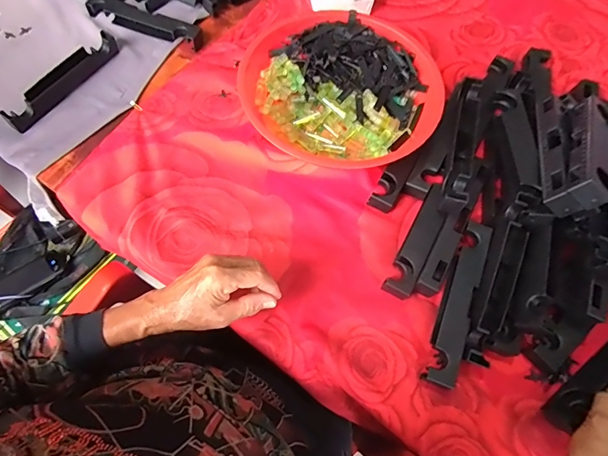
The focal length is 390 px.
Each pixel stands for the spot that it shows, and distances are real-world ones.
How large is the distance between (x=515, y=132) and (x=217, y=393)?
1.544 feet

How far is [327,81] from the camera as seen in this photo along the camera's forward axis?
21.40 inches

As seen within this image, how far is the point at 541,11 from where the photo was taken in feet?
2.320

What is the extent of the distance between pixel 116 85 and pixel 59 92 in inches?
3.25

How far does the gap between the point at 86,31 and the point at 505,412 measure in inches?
31.57

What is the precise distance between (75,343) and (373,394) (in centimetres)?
31.1

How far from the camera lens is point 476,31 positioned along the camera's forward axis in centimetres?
67.9

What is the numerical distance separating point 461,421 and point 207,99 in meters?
0.524

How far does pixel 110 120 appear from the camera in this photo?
21.17 inches

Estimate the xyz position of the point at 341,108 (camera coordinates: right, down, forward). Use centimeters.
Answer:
(4.7, -16.4, 55.2)

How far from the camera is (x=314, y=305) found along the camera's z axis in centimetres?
45.5

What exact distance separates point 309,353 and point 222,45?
1.590 ft

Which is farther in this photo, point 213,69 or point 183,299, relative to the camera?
point 213,69

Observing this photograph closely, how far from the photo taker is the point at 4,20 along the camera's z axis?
63.1cm

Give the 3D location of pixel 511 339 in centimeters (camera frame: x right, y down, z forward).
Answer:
(22.8, 12.6, 46.4)

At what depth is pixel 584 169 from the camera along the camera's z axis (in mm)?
436

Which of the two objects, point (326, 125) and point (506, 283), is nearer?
point (506, 283)

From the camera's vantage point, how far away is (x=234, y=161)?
525 mm

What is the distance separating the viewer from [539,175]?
1.571ft

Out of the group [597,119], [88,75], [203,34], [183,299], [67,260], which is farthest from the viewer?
[67,260]

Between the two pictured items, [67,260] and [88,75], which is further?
[67,260]

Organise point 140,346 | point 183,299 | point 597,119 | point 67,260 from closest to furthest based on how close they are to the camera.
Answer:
point 183,299, point 140,346, point 597,119, point 67,260

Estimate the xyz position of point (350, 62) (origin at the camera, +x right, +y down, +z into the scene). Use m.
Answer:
(0.058, -0.219, 0.538)
